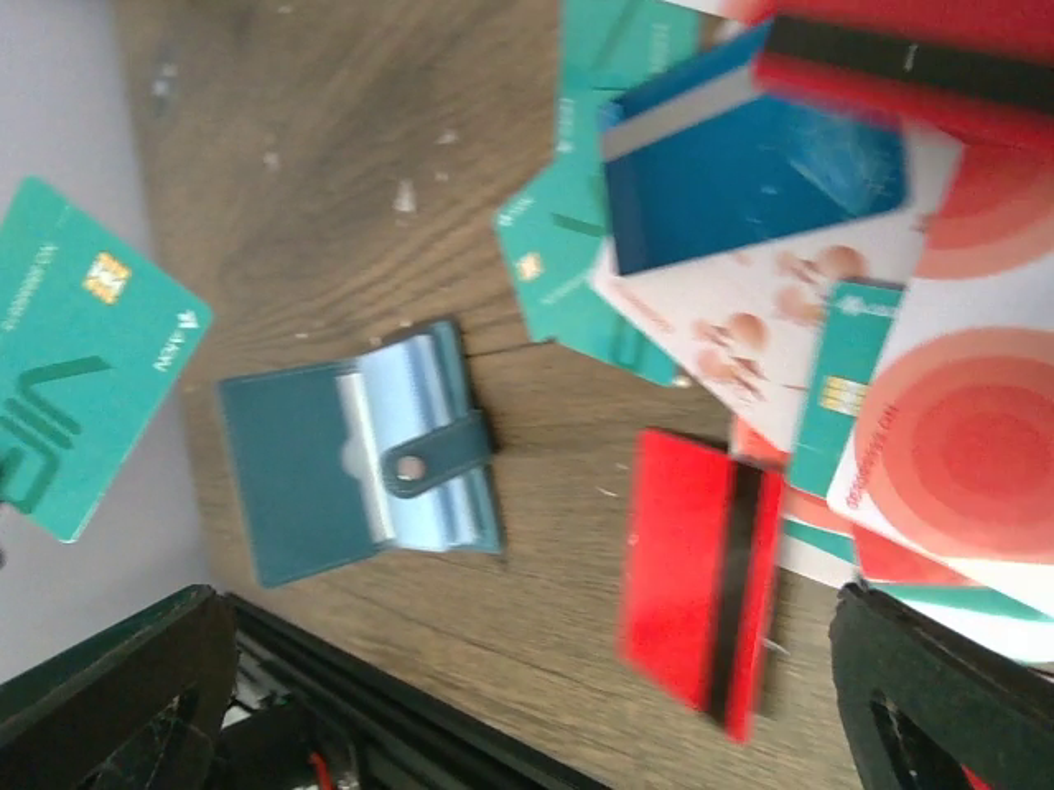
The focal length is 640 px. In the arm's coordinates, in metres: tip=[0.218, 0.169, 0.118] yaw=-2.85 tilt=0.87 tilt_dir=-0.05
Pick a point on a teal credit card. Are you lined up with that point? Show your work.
Teal credit card: at (101, 329)
Spot straight below the gripper: (835, 484)
Error right in the picture ~ -0.126 m
Error up in the picture ~ 0.038 m
Picture right, in the arm's axes = (cos(yaw), sin(yaw)) = (cos(-2.85), sin(-2.85)) = (-0.958, -0.287)
Picture up, in the arm's axes = (-sin(yaw), cos(yaw)) = (0.287, -0.958)
Move = error right * picture right + error up * picture up = -0.126 * (-0.958, -0.287) + 0.038 * (0.287, -0.958) = (0.132, 0.000) m
Goal = tip + move = (0.218, 0.169) + (0.132, 0.000) = (0.350, 0.169) m
Length of the move = sqrt(0.132**2 + 0.000**2) = 0.132 m
Lined up (within 0.02 m)? 0.132 >= 0.02, so no
